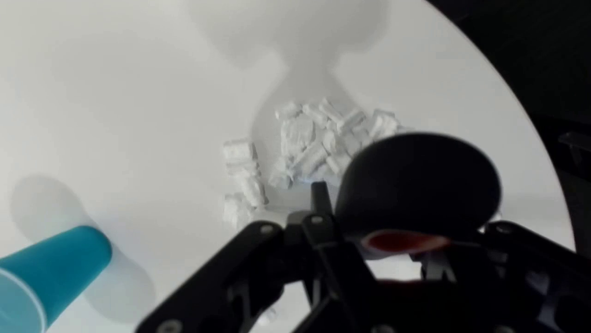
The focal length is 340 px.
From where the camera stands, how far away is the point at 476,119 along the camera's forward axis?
31.6 centimetres

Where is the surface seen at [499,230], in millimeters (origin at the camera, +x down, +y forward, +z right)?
(22, 118, 70)

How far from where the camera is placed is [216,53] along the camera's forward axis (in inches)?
12.96

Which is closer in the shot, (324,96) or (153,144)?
(324,96)

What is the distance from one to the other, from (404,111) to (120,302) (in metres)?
0.41

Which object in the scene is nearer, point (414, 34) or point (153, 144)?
point (414, 34)

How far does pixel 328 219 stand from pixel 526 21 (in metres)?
1.24

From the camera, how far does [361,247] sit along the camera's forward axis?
115mm

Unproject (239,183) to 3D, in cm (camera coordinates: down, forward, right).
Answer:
(1.7, 36.2, -6.3)

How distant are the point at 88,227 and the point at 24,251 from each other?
0.07 metres

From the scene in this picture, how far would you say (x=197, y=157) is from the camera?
360 millimetres

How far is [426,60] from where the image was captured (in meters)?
0.31

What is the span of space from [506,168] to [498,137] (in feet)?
0.11

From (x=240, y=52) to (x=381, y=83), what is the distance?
5.39 inches

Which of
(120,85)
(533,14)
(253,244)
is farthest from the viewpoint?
(533,14)

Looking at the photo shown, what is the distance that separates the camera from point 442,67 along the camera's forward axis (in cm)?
30.8

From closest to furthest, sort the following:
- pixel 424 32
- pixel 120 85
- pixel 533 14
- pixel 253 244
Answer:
pixel 253 244 < pixel 424 32 < pixel 120 85 < pixel 533 14

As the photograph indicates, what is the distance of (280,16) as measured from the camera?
0.31 meters

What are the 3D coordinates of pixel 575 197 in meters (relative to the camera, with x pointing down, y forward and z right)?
(0.093, 1.057, 0.863)

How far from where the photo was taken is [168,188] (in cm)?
37.4

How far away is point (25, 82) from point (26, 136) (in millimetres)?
59

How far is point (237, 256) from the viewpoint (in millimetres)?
104

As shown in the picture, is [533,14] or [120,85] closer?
[120,85]
